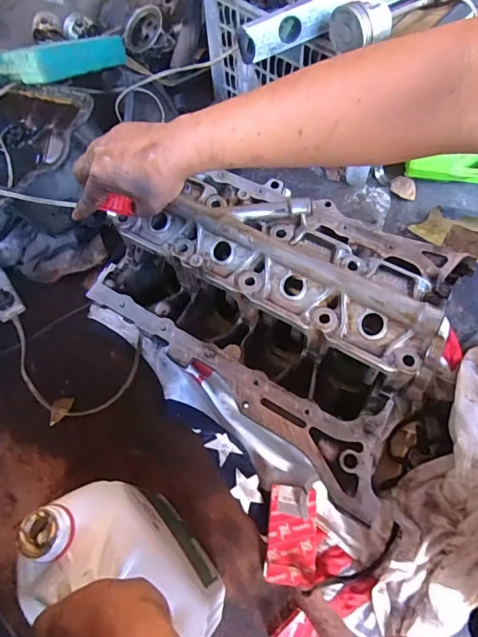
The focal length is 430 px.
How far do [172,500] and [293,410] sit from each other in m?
0.284

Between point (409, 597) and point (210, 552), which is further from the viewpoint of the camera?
point (210, 552)

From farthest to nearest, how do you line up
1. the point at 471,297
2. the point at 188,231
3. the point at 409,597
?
the point at 471,297 > the point at 409,597 > the point at 188,231

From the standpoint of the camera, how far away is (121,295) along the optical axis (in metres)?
0.508

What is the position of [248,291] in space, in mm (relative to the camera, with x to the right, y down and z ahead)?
(10, -29, 441)

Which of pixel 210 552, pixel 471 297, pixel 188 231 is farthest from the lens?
pixel 471 297

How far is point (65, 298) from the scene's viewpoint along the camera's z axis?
787 millimetres

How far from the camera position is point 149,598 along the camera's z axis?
315 mm

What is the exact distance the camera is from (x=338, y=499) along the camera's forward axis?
0.420 meters

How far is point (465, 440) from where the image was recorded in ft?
1.830

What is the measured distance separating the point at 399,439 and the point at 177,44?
0.856 metres

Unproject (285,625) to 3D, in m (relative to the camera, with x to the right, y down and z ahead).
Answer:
(0.057, 0.371, 0.575)

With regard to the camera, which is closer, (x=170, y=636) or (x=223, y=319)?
(x=170, y=636)

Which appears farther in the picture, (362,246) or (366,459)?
(362,246)

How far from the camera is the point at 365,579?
0.588m

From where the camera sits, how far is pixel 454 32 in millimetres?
254

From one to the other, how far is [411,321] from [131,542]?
1.072ft

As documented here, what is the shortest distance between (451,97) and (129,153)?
0.868 ft

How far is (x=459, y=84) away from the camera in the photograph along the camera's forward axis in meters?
0.259

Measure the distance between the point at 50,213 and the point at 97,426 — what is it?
34.8 cm

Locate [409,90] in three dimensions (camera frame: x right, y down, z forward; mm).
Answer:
(113, -151, 270)

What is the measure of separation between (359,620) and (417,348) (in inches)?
15.03

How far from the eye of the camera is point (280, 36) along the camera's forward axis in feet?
2.013
